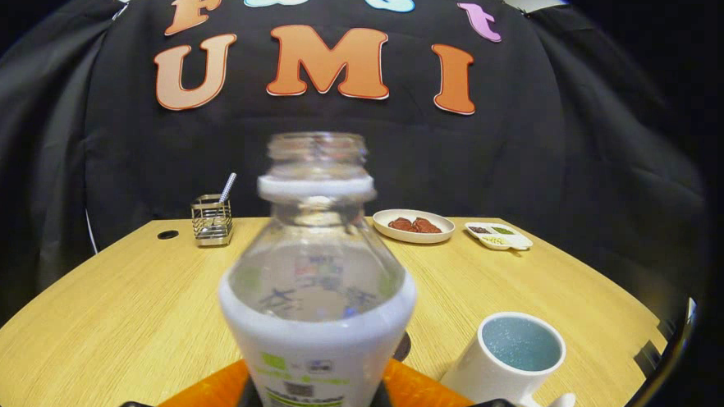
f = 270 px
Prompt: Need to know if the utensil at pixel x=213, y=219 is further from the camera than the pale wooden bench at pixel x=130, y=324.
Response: yes

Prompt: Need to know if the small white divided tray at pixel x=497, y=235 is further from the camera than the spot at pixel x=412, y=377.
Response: yes

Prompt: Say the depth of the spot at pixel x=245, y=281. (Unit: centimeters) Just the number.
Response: 6.9

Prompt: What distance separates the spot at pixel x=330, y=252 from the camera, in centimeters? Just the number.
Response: 7.4

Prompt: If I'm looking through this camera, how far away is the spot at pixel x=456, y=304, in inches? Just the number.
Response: 12.9

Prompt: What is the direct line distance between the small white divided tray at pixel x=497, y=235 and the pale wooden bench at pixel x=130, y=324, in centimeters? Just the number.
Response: 72.8

